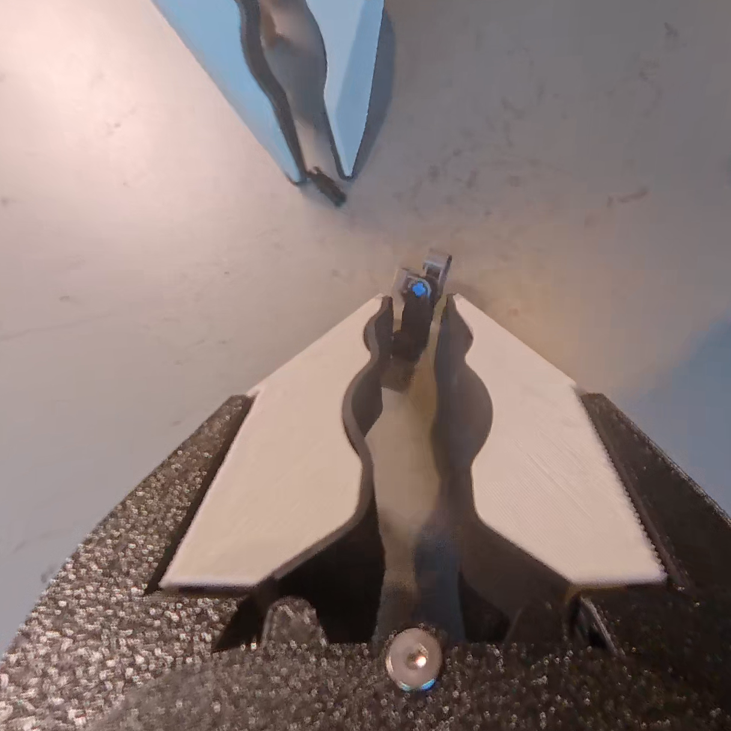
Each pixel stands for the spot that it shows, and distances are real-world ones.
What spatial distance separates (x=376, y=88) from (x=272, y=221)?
64mm

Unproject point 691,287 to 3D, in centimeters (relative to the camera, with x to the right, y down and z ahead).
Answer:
(10.5, -2.5, 14.3)

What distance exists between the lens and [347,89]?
5.74 inches

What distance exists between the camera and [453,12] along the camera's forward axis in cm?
17.9

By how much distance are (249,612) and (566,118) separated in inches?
6.97

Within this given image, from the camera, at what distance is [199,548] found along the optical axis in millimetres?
72

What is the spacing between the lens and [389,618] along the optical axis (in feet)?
0.457

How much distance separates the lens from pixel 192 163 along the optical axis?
18.3 centimetres

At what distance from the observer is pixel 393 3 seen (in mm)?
184

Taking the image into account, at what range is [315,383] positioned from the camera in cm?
10.1

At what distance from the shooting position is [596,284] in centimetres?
14.8

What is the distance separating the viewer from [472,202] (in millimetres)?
162

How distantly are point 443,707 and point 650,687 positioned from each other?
0.070ft

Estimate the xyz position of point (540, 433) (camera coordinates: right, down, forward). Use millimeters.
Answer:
(32, 12, 84)

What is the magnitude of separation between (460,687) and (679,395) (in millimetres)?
125

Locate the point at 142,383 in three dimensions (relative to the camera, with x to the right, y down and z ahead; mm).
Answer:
(-70, 6, 167)
